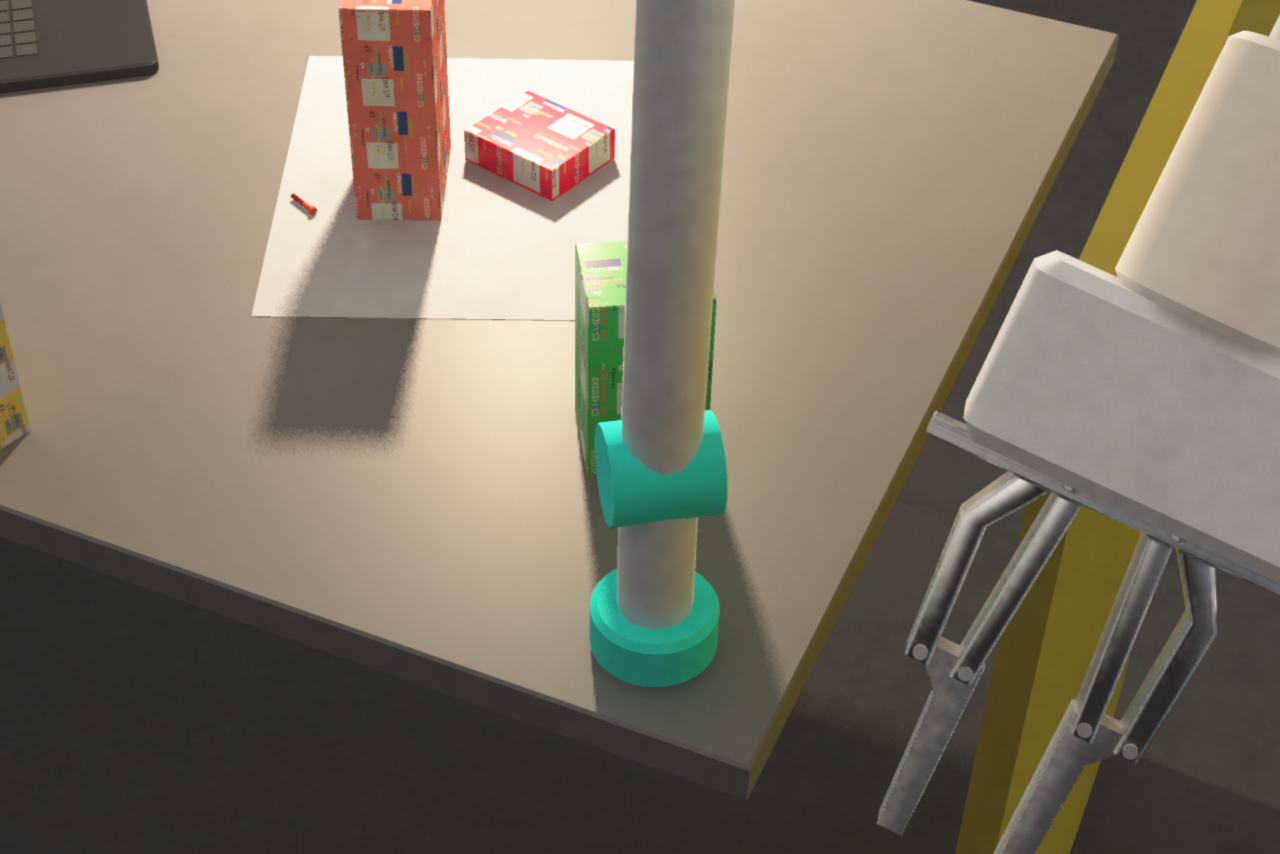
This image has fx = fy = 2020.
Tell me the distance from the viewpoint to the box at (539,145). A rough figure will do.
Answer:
About 5 feet from the camera.
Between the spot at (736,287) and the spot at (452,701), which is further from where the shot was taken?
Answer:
The spot at (452,701).
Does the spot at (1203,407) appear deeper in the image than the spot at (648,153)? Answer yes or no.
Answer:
no
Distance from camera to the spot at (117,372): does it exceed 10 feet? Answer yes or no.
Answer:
no
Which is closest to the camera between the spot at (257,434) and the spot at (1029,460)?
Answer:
The spot at (1029,460).
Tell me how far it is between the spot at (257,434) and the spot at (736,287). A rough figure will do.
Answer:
~1 foot
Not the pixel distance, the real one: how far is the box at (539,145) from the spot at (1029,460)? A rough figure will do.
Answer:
Estimated: 3 feet.
